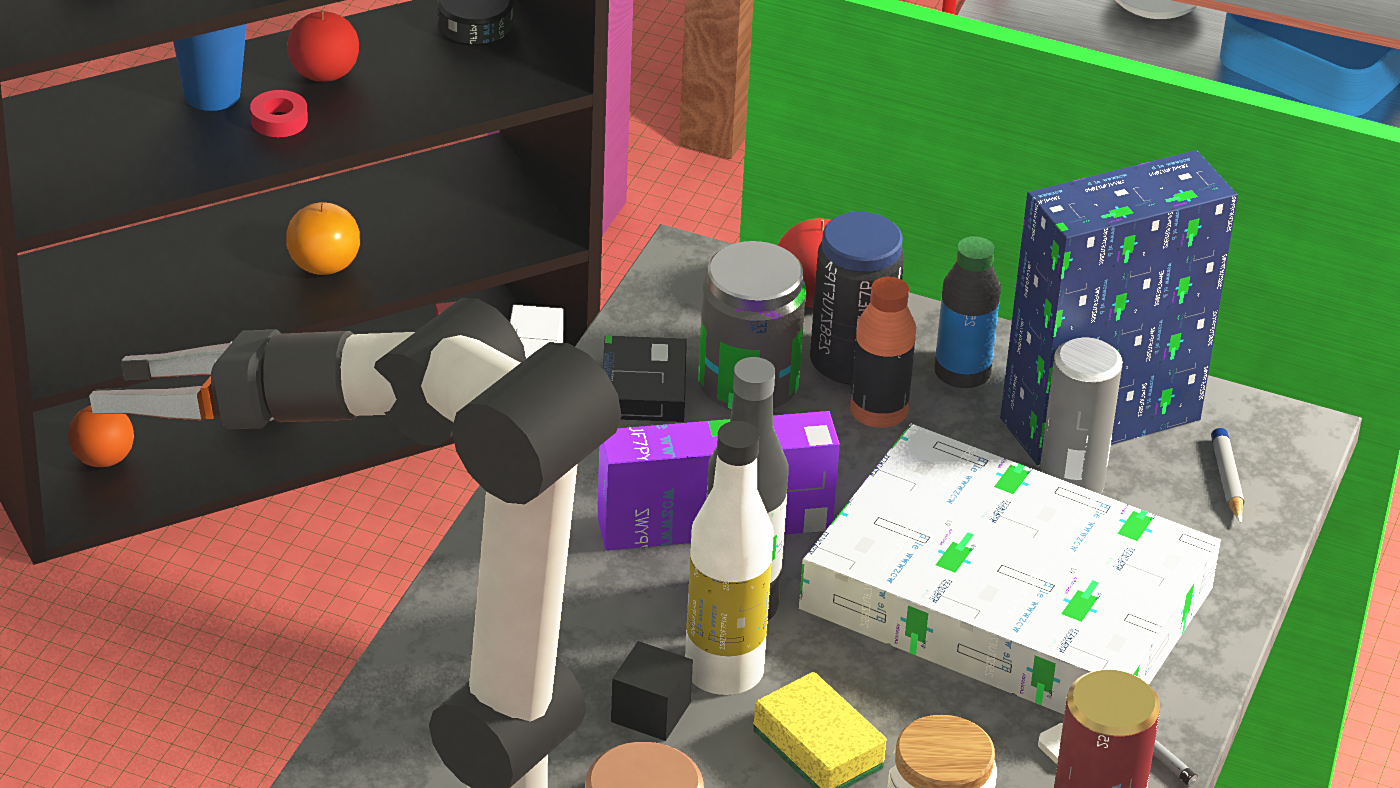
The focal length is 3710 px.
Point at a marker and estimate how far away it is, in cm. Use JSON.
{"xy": [1228, 471], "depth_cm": 297.9}
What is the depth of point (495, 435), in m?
2.32
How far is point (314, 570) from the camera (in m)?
4.13
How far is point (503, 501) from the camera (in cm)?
237.2
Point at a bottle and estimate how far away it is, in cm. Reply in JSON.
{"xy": [883, 356], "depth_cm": 297.7}
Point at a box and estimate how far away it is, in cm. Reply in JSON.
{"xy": [677, 478], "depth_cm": 286.1}
